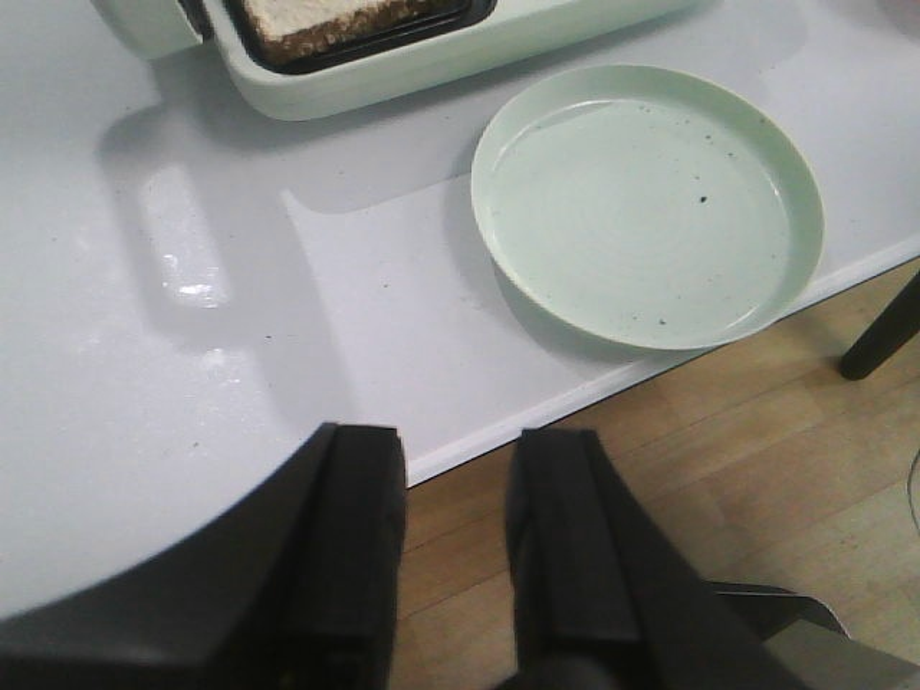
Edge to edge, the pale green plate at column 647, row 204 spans 7 inches.
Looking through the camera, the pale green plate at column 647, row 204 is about 15 inches away.
